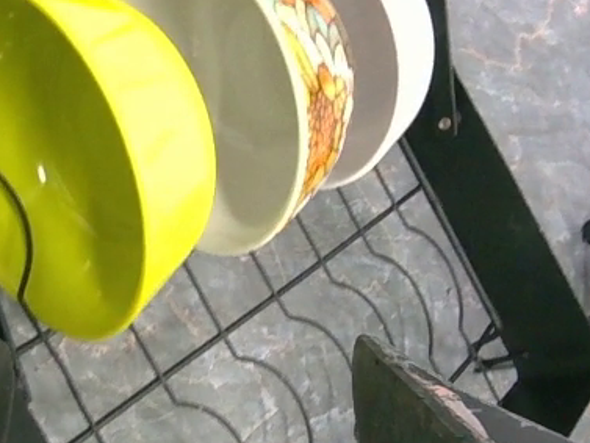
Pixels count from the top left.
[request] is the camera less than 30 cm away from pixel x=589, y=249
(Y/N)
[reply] N
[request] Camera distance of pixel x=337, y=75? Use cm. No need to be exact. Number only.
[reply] 22
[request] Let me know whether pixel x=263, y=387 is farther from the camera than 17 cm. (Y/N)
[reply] Y
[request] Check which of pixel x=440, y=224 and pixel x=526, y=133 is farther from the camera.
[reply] pixel x=526, y=133
